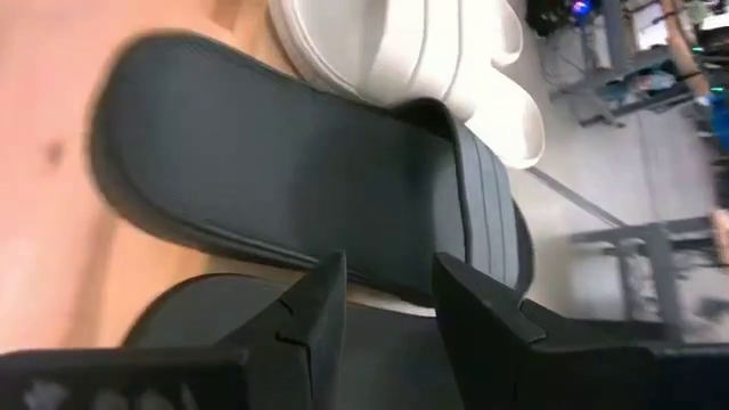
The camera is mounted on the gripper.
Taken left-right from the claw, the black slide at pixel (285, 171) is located 4 cm to the left.
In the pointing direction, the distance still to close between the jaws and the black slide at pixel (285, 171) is 6 cm.
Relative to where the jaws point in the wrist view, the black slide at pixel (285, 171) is 1 cm up.
